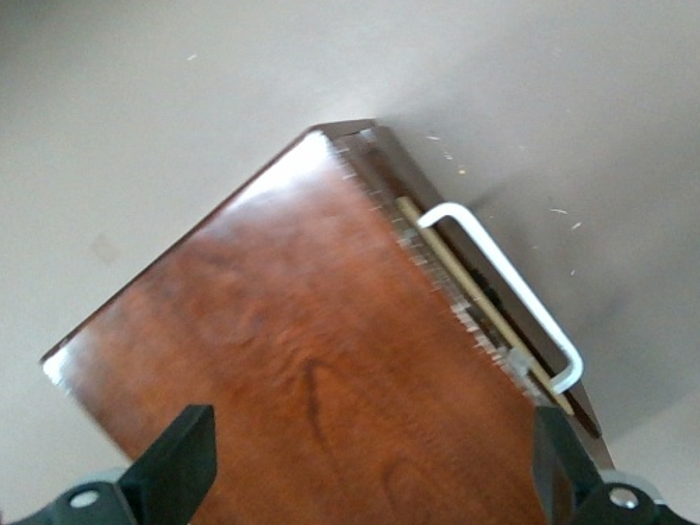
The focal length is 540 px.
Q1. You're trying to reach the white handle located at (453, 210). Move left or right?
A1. right

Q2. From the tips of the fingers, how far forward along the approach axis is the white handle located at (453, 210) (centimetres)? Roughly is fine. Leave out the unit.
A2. 22

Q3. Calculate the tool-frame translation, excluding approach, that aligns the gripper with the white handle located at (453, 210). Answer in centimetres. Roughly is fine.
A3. right: 4; up: 5

